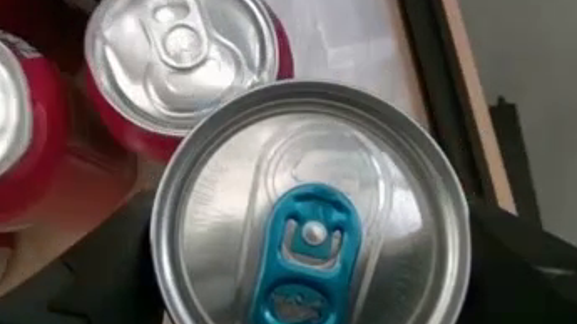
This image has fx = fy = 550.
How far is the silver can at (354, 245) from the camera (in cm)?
8.7
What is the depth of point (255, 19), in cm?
15.8
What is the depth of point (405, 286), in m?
0.084
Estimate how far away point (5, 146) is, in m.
0.157
